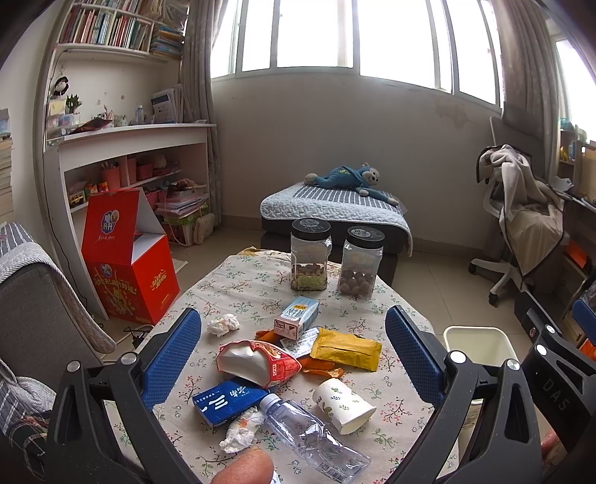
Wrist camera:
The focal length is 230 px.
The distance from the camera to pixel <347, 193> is 100 cm.
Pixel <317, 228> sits 53 cm from the camera.
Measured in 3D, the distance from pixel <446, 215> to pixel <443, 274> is 40 cm.
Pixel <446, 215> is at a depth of 123 cm.
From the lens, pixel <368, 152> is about 122 cm away.
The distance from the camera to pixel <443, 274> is 112 cm.
